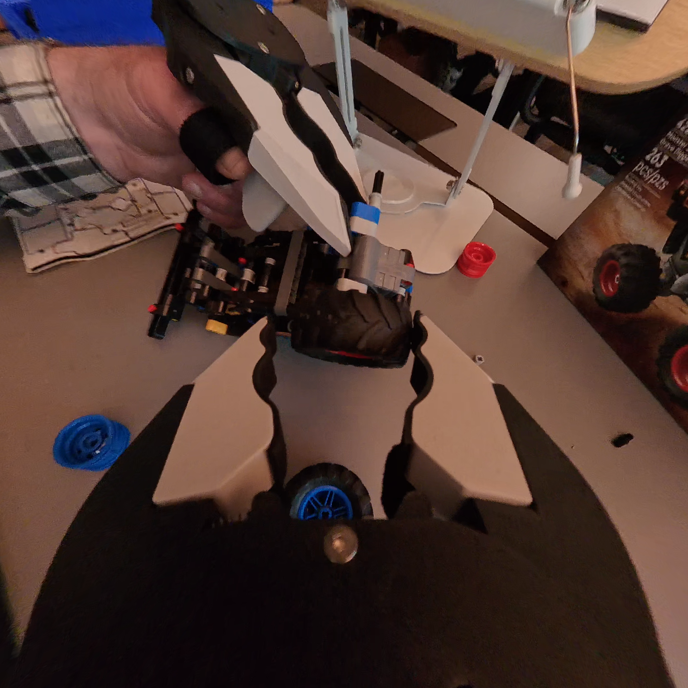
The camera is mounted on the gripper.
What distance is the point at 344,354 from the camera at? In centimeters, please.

Roughly 11.9 centimeters.

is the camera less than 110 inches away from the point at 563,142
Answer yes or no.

Yes.

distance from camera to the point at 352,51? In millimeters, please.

Roughly 533 millimeters.

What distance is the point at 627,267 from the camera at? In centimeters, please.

Roughly 23.6 centimeters.

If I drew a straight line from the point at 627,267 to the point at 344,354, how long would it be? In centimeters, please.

Roughly 26.7 centimeters.

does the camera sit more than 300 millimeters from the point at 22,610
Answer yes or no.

No.

